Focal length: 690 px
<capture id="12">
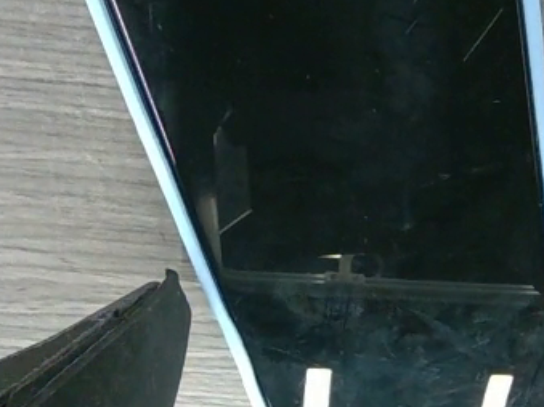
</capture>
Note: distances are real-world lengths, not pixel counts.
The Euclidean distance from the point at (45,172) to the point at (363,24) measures 8 cm.
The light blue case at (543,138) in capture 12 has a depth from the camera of 13 cm.
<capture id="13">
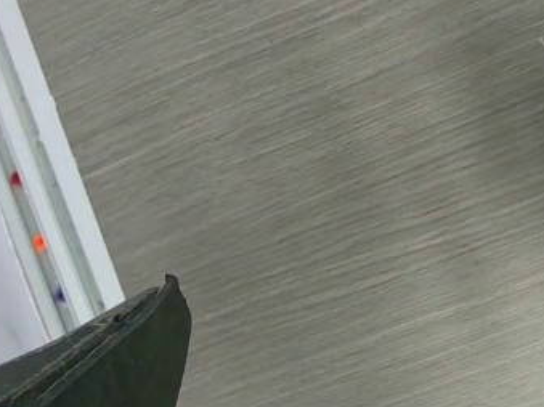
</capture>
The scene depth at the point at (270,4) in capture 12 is 12 cm.
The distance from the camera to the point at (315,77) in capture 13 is 35 cm.
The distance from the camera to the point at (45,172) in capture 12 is 16 cm.
